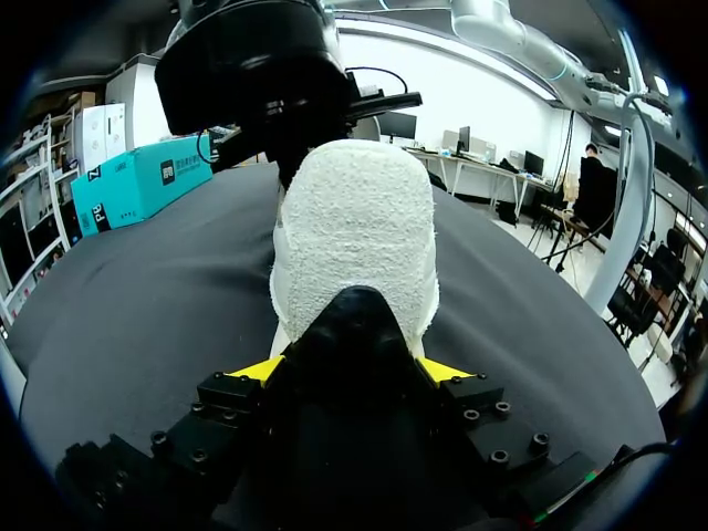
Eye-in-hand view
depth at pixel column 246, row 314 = 15.8 cm
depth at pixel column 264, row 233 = 27.3 cm
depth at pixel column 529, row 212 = 343.0 cm
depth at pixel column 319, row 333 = 8.2 cm
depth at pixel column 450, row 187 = 312.3 cm
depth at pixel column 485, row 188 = 329.5 cm
